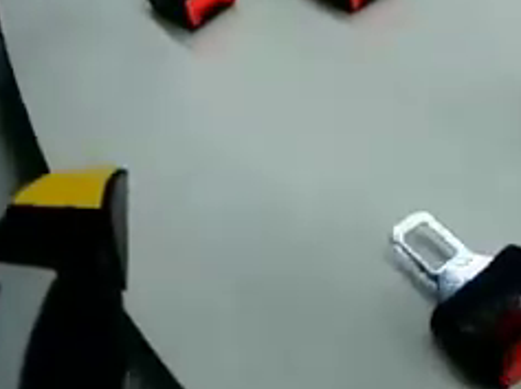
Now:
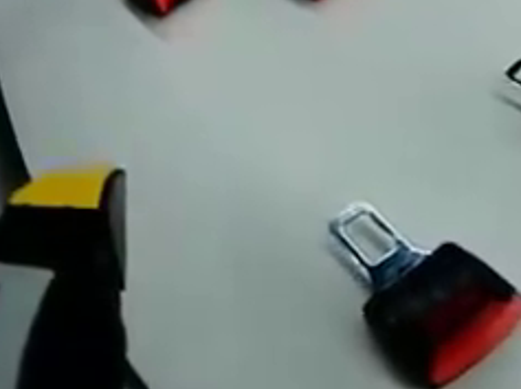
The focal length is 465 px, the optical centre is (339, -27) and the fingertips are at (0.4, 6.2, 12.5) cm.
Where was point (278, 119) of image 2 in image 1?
[322, 133]
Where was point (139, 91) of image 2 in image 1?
[173, 105]
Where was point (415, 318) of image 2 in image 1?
[483, 321]
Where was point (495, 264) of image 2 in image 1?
out of view
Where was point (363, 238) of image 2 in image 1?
[425, 247]
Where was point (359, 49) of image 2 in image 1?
[399, 61]
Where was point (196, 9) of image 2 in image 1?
[228, 23]
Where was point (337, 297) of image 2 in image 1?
[398, 307]
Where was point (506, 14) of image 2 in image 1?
out of view
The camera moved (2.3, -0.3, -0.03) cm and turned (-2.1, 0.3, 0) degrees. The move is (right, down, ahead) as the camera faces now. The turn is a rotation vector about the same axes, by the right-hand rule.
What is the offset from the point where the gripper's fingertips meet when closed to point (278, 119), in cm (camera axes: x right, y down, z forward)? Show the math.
In image 1: (322, 133)
Lens distortion: small
Without the rotation = (322, 133) rotated by (2.1, -0.3, 0) degrees = (320, 114)
Parallax in x = 320 - 278 = 42 px
Pixels from centre = 320 - 339 = -19 px
Depth = (focal length * move right - pixels from centre * move ahead) / parallax = (465 * 2.3 - (-19) * (-0.03)) / 42 = (1069.5 - 0.57) / 42 = 1068.93 / 42 = 25.5 cm
Right of the camera ≈ -3.5 cm
Down from the camera ≈ 8.3 cm
From the fingertips = (right, down, depth) - fingertips = (-3.5, 8.3, 25.5) - (0.4, 6.2, 12.5) = (-3.9, 2.1, 13.0) cm
Is that point where the fingertips would close? no
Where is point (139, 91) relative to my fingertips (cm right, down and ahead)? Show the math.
In image 1: (173, 105)
Lens distortion: too large to triangulate
Estimated depth ≈ 27.4 cm
Right of the camera ≈ -12.9 cm
Down from the camera ≈ 7.6 cm
From the fingertips = (right, down, depth) - fingertips = (-12.9, 7.6, 27.4) - (0.4, 6.2, 12.5) = (-13.3, 1.4, 14.9) cm
Is that point where the fingertips would close? no
